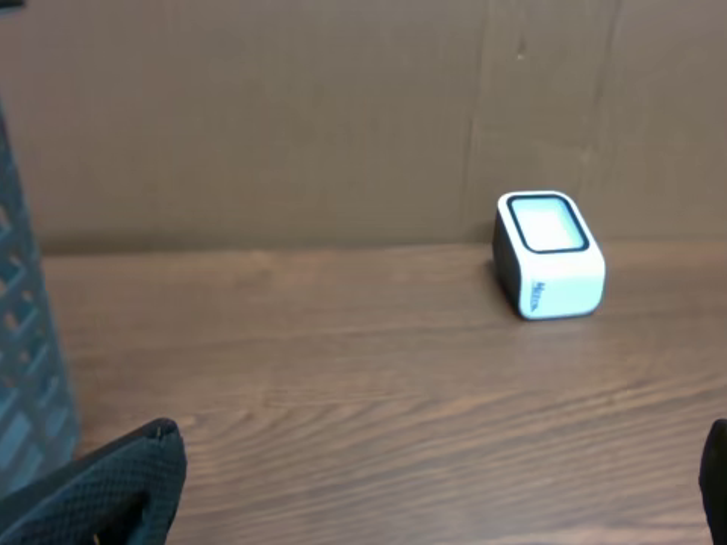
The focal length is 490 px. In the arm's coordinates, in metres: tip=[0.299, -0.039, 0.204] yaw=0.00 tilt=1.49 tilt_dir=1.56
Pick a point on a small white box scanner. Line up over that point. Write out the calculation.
Small white box scanner: pixel (549, 262)
Spot straight below the gripper: below the picture
Offset right in the picture ≈ 0.120 m
Offset up in the picture ≈ 0.350 m
Picture right, in the arm's axes = (cos(yaw), sin(yaw)) = (cos(0.00), sin(0.00)) = (1.000, 0.000)
Picture up, in the arm's axes = (-sin(yaw), cos(yaw)) = (0.000, 1.000)
Move = offset right × picture right + offset up × picture up = 0.120 × (1.000, 0.000) + 0.350 × (0.000, 1.000) = (0.120, 0.350) m
New position = tip + move = (0.299, -0.039) + (0.120, 0.350) = (0.419, 0.311) m
Distance to move = √(0.120² + 0.350²) = 0.370 m
Lined up to begin with (within 0.02 m)? 0.370 ≥ 0.02, so no
